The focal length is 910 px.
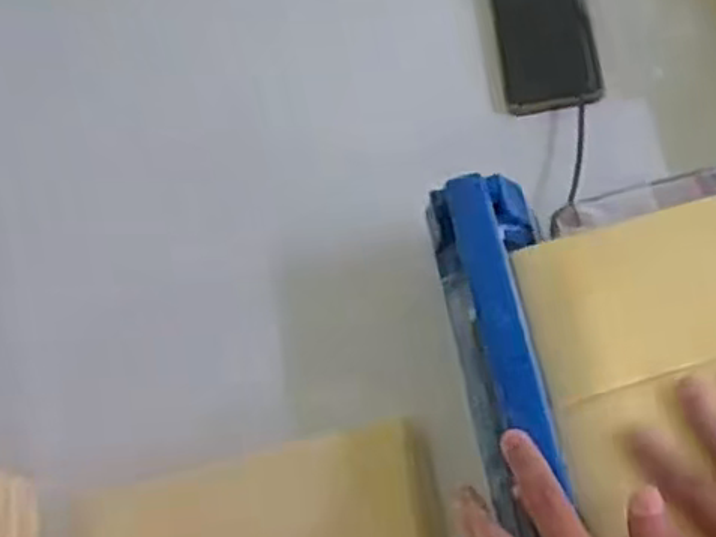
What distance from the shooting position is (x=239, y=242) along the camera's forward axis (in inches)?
29.44

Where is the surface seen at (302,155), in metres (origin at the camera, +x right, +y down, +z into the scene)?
(-0.037, -0.089, 0.766)

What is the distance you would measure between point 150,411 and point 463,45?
0.38 meters

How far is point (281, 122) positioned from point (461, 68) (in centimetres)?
15.4

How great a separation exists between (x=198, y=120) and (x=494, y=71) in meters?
0.22

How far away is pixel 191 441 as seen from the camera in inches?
29.21

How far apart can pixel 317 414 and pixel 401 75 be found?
0.953ft

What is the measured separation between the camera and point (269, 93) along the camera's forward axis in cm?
77.7

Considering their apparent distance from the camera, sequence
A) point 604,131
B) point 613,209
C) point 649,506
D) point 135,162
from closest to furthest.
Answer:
point 649,506 < point 613,209 < point 604,131 < point 135,162

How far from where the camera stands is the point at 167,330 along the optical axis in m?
0.74

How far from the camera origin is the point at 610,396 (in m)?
0.49

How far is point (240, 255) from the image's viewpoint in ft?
2.44

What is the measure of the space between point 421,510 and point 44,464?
0.27 meters

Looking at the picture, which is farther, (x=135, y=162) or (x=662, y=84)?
(x=135, y=162)

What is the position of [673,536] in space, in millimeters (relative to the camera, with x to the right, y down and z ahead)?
(151, 133, 423)

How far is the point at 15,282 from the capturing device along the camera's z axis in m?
0.71

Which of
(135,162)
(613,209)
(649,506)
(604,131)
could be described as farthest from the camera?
(135,162)

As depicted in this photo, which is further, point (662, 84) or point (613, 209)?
point (662, 84)

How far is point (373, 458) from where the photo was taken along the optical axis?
23.29 inches

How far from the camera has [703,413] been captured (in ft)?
1.53

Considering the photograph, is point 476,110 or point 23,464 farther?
point 476,110

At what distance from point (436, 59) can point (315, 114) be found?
111mm

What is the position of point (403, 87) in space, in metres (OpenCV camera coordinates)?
(0.041, -0.151, 0.788)
